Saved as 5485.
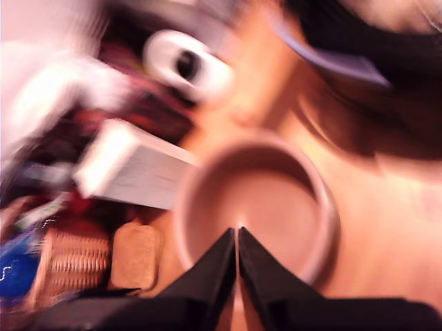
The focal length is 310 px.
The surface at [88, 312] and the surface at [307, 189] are 0.296 meters apart.
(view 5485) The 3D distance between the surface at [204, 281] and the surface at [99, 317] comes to 0.037 meters.
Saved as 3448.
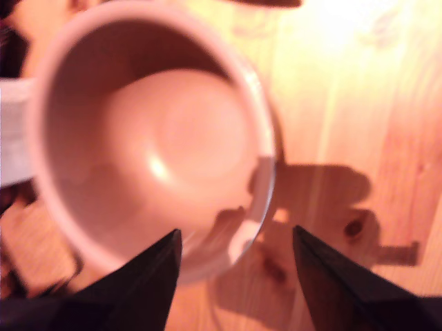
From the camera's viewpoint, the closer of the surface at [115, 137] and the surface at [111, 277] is the surface at [111, 277].
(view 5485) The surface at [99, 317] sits 0.055 meters from the camera.
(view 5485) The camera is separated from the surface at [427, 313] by 0.053 meters.
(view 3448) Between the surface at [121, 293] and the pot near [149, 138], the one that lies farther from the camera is the pot near [149, 138].
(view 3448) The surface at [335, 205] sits 0.219 meters from the camera.
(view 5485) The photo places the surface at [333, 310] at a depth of 0.054 meters.
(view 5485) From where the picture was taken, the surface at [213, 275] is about 0.091 meters away.
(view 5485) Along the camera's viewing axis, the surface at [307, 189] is 0.329 meters out.
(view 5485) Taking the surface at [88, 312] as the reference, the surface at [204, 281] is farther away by 0.032 meters.
